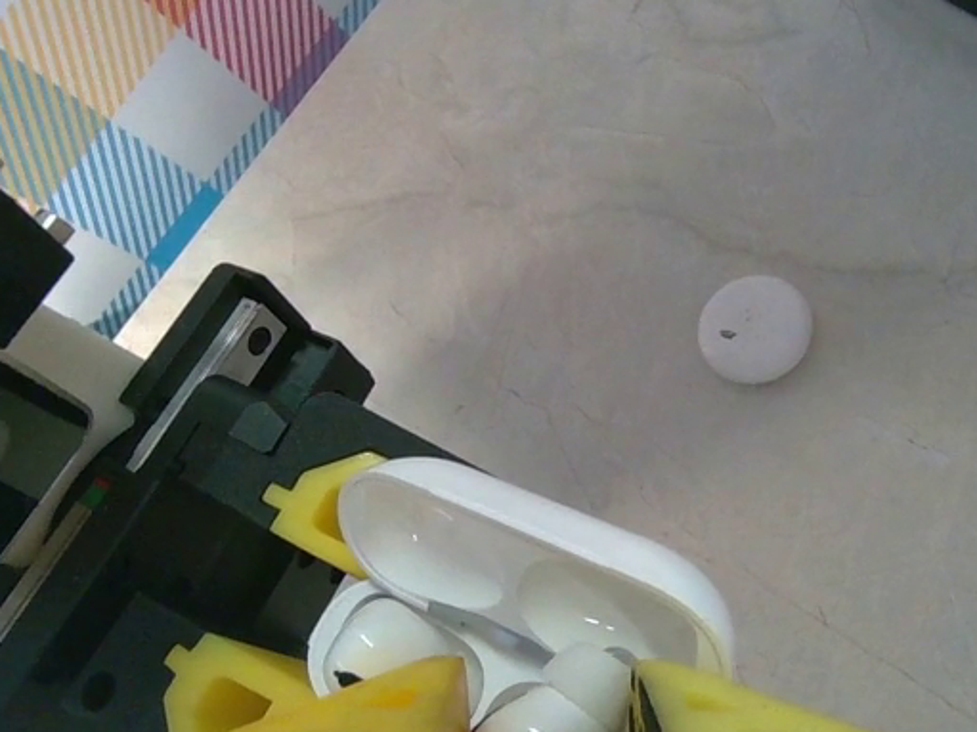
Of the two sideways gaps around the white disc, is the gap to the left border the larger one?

yes

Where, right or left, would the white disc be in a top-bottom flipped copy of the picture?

right

